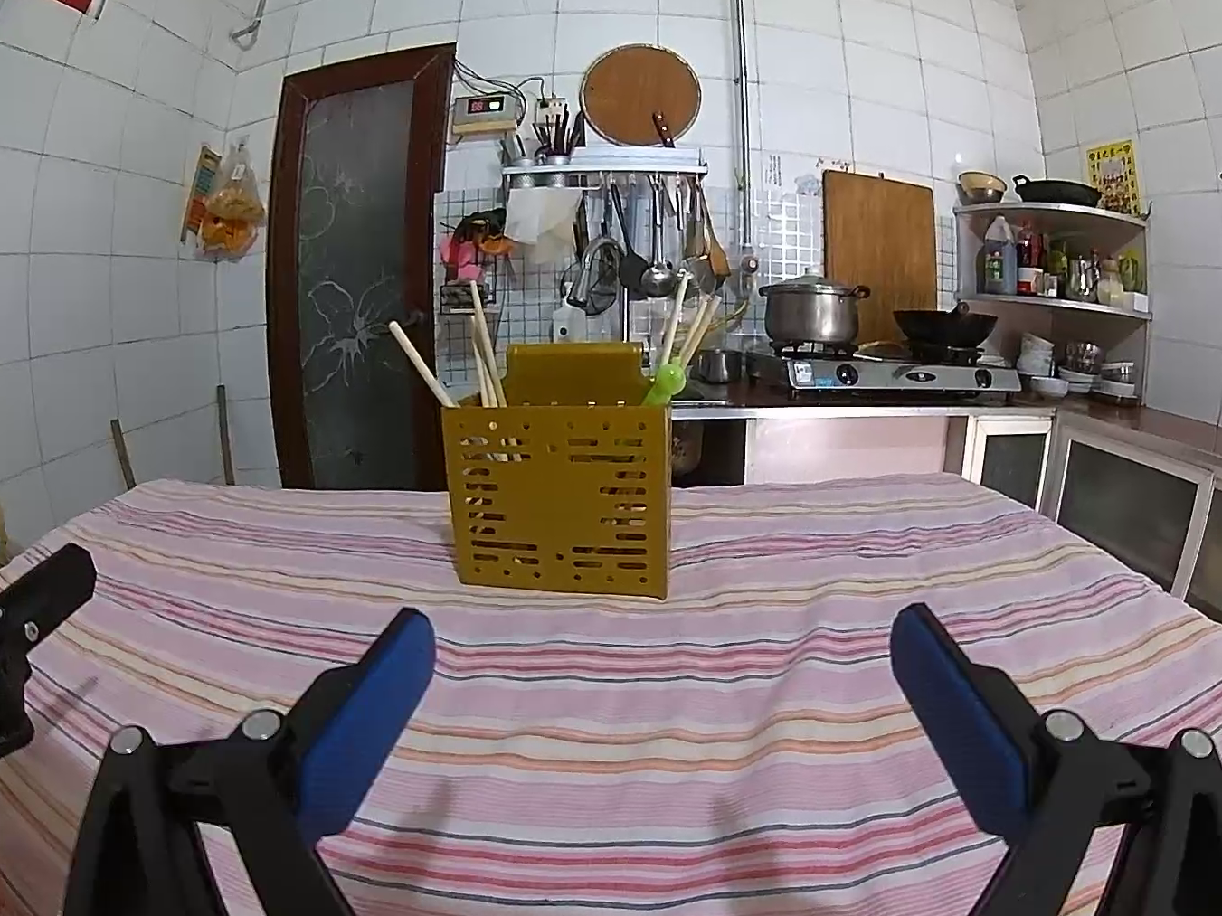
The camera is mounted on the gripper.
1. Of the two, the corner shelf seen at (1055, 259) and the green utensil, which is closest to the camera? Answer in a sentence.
It's the green utensil.
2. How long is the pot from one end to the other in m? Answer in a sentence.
I make the pot about 0.23 metres.
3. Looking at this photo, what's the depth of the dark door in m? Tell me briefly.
Around 1.53 metres.
